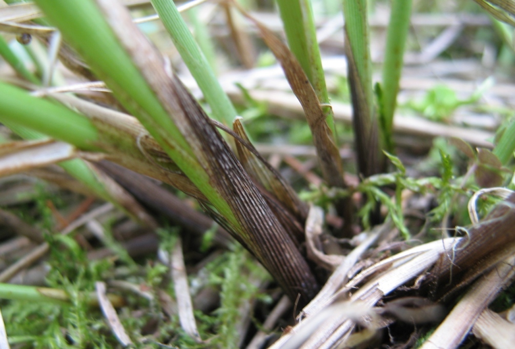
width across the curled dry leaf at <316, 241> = 0.1 inches
